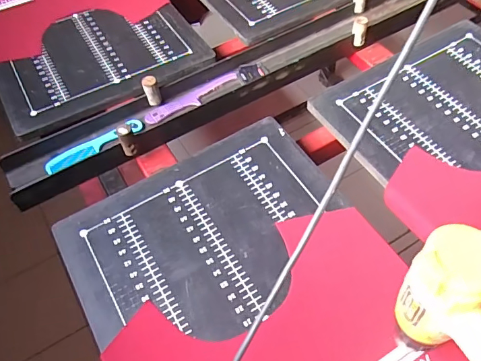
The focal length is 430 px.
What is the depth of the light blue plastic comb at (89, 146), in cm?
71.8
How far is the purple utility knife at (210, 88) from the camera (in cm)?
78.4
